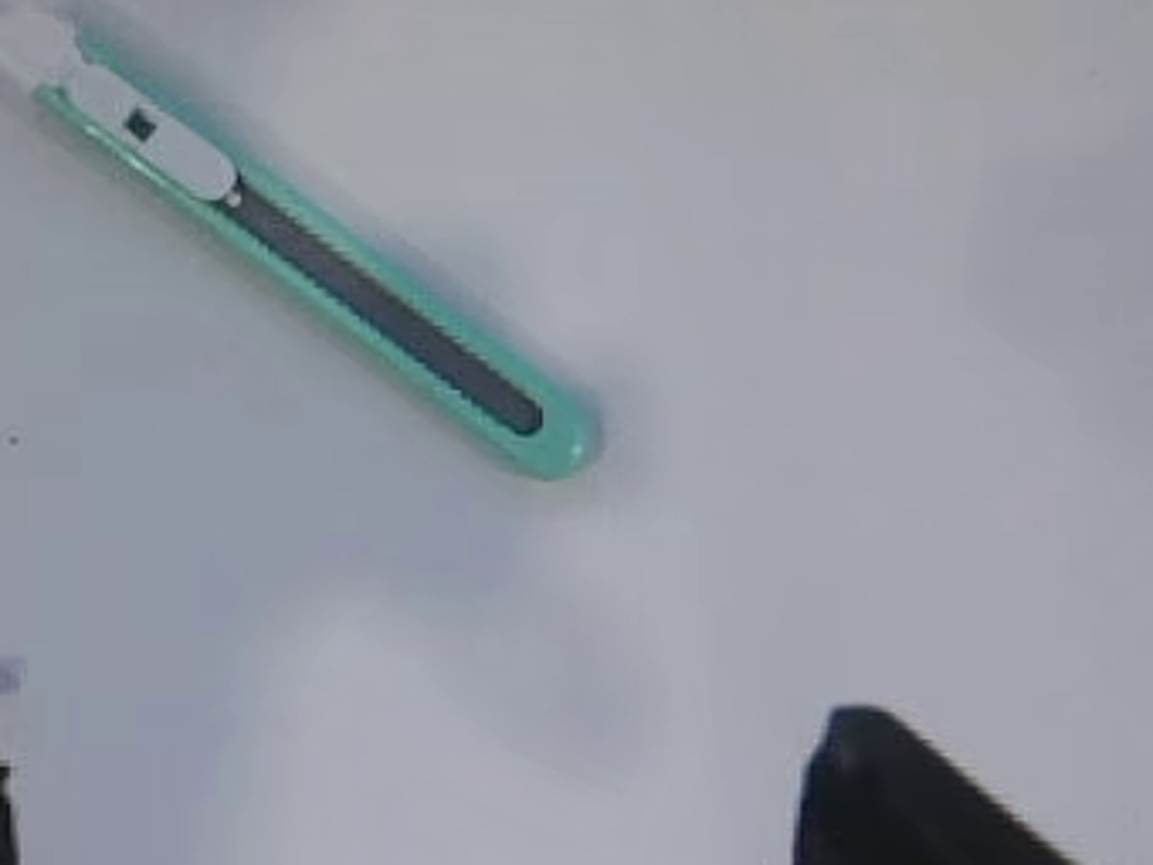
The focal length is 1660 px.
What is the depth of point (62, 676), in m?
0.291
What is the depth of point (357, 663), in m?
0.292
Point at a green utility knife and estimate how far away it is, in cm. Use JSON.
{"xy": [469, 374], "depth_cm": 29.1}
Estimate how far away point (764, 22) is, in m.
0.307
